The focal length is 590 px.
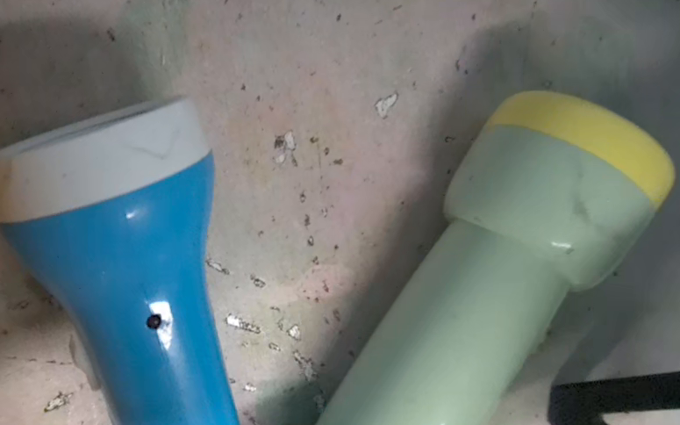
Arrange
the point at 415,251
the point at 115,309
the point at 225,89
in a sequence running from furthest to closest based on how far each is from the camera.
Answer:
the point at 415,251, the point at 225,89, the point at 115,309

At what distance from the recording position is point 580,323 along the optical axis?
0.225 metres

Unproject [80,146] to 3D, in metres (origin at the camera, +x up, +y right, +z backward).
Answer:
(0.011, -0.046, -0.099)

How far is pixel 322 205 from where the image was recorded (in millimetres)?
174

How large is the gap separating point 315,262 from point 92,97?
0.075 m

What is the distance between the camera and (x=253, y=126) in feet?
0.529

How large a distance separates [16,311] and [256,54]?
88mm

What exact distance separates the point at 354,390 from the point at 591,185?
7.2 centimetres

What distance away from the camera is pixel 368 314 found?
0.610ft

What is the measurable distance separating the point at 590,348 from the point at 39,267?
19.2 centimetres

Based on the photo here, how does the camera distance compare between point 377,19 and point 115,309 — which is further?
point 377,19

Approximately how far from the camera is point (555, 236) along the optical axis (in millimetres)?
161

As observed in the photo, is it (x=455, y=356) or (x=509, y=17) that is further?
(x=509, y=17)

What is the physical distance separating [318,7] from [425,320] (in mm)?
81

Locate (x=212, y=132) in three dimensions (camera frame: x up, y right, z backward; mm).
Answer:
(19, -34, -156)

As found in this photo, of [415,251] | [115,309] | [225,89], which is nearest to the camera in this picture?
[115,309]

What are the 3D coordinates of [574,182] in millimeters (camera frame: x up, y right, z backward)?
(5, 53, -160)

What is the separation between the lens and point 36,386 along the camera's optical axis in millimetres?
140

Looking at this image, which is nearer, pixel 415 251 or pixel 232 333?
pixel 232 333

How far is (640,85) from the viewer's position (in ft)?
0.721

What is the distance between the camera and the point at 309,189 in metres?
0.171

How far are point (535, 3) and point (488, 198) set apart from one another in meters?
0.063

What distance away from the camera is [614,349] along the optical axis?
23.4cm
